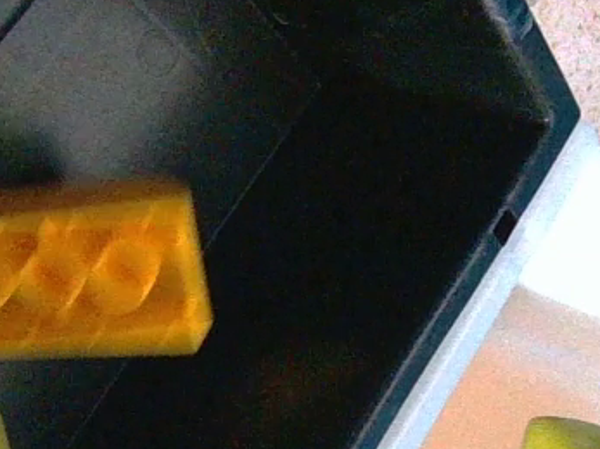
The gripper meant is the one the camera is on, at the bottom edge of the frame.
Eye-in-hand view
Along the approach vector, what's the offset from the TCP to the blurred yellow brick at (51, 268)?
4.2 cm

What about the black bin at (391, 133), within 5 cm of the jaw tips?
No

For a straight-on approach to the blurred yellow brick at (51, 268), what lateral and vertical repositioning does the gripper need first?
Left by 4.1 cm; up by 0.2 cm

